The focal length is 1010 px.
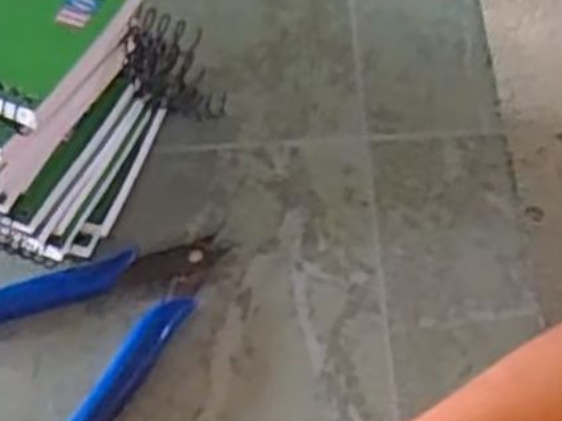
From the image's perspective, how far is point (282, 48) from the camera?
0.492 metres

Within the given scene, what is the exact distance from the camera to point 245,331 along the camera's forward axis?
0.409 m

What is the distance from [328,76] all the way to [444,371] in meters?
0.158

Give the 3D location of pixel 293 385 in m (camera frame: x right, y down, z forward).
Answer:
(0.005, 0.069, 0.396)

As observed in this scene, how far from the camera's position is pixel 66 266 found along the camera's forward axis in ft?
1.382

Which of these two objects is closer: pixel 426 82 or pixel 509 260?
pixel 509 260

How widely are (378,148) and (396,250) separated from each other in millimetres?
53

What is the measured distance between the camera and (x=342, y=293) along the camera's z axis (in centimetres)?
41.7

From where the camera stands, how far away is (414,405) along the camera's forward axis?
0.391 metres

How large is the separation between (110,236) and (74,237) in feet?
0.050

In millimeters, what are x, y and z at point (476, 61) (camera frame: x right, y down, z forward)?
(95, -72, 486)

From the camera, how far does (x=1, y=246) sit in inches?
16.59

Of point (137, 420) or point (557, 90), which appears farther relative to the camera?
point (557, 90)

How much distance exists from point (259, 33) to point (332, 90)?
51 mm

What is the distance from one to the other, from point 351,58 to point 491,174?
0.295 ft

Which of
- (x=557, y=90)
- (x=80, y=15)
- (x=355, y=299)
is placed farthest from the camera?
(x=557, y=90)

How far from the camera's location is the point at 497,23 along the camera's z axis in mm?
1692

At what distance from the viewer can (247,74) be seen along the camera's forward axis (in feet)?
1.596

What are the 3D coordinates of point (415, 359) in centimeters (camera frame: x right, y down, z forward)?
(5.4, 6.0, 40.1)

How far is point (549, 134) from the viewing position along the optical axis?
1.580 metres

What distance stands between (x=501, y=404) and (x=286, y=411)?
0.098 m

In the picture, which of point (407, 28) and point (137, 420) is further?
point (407, 28)

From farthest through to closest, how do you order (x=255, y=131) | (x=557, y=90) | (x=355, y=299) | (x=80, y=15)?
1. (x=557, y=90)
2. (x=255, y=131)
3. (x=355, y=299)
4. (x=80, y=15)
